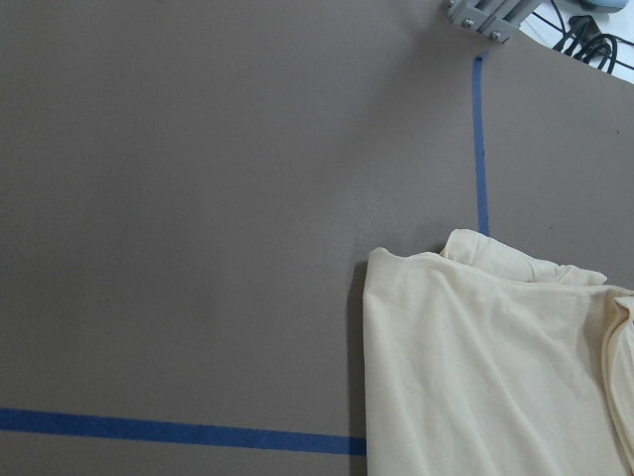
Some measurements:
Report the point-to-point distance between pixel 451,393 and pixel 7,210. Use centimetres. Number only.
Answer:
29.0
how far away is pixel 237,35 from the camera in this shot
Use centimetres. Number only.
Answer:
33.9
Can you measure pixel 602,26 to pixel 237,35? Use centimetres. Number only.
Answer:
69.0
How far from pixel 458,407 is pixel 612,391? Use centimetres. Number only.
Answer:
14.5
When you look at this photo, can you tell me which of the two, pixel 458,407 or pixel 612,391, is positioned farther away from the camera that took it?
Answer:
pixel 612,391
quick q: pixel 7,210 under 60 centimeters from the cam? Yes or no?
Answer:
yes
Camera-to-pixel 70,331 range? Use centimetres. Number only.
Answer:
24.1
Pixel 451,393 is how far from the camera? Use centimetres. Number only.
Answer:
31.0
